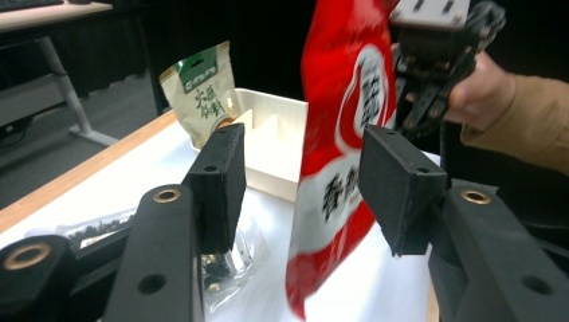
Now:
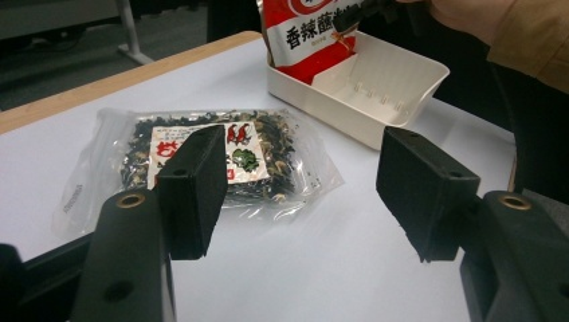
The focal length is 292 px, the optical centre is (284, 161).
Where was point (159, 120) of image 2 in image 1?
[89, 230]
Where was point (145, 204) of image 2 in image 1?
on the gripper
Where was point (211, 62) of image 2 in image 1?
[144, 149]
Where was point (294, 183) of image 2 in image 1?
[228, 266]
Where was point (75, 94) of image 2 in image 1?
[3, 217]
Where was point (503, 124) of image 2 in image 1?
[426, 146]
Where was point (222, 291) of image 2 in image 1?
out of view
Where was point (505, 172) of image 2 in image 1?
hidden
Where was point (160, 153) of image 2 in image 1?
hidden
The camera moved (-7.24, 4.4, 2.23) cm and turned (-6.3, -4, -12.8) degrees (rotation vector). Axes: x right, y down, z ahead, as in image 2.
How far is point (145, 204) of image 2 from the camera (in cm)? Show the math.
Match in image 1: it moves with the camera, so can't triangulate
Depth by eye: about 7.1 cm
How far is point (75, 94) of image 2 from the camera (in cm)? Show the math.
Match in image 1: (3, 217)
Lens distortion: small
With the camera's turn undone = (3, 217) rotated by (6.3, 4, 12.8) degrees = (39, 125)
Parallax in x = 39 - 75 = -36 px
Pixels from centre = 39 - 284 = -245 px
Depth = (focal length * move right - pixels from centre * move ahead) / parallax = (292 * (-7.24) - (-245) * 2.23) / (-36) = (-2114.08 - (-546.35)) / (-36) = -1567.73 / (-36) = 43.5 cm
